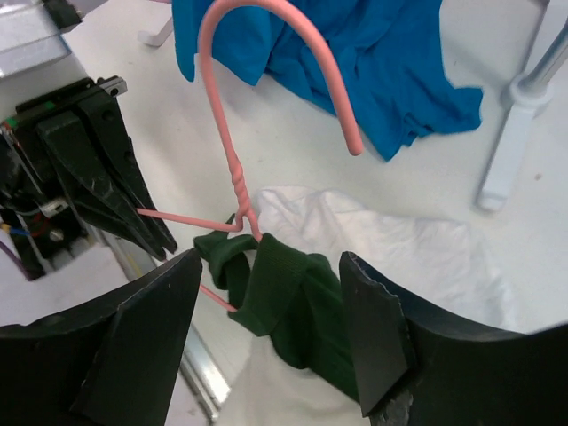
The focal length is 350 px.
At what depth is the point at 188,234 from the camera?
0.486 meters

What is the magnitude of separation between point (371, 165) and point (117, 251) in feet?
1.249

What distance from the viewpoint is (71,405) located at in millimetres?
63

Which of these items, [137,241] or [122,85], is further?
[137,241]

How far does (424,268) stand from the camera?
0.440 m

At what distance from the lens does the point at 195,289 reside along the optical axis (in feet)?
0.463

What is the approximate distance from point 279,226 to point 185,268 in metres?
0.351

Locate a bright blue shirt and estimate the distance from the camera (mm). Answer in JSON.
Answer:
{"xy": [399, 62], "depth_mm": 503}

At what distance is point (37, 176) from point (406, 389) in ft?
0.836

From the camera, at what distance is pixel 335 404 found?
40.5 cm

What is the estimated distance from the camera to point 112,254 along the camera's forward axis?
490mm

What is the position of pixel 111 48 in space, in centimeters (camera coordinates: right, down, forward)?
(-30.4, -29.9, 60.4)

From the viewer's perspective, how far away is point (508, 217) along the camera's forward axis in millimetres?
447

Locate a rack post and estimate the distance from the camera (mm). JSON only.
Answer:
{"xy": [524, 115], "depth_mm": 462}

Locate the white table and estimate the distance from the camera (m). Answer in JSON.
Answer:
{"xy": [293, 151], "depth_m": 0.509}

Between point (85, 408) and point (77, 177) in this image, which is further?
point (77, 177)

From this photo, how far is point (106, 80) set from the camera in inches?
9.35

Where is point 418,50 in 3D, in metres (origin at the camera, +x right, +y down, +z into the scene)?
(0.202, -0.253, 0.518)

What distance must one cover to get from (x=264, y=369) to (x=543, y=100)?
0.503 m

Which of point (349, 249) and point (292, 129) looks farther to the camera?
point (292, 129)
